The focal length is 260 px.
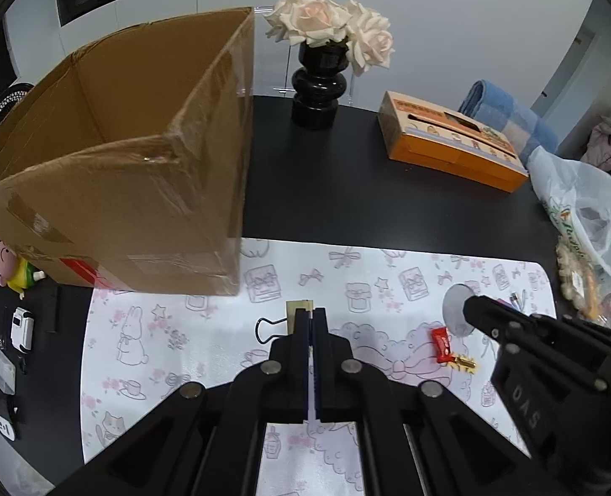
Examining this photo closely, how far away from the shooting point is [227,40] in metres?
0.236

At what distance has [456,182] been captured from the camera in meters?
0.420

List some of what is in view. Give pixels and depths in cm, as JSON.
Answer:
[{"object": "gold binder clip", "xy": [298, 310], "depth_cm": 11.9}, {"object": "open cardboard box", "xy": [134, 160], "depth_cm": 9.0}]

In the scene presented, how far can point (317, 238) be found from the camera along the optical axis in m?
0.327

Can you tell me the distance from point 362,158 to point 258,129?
0.185 m

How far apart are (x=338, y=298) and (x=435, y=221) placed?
0.673 ft

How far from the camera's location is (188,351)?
245mm

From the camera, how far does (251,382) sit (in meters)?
0.071

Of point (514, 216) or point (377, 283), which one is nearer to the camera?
point (377, 283)

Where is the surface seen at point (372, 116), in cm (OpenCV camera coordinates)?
(13.7, -26.9, 47.1)

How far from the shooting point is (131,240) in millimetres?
152

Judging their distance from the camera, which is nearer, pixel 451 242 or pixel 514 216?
pixel 451 242

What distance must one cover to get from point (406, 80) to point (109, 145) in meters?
1.352

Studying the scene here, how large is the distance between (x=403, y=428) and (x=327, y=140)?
16.93 inches

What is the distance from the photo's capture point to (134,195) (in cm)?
11.1

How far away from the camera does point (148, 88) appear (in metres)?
0.275

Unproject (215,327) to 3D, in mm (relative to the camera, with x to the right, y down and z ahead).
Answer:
(-99, 87, 262)

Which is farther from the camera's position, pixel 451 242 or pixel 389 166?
pixel 389 166
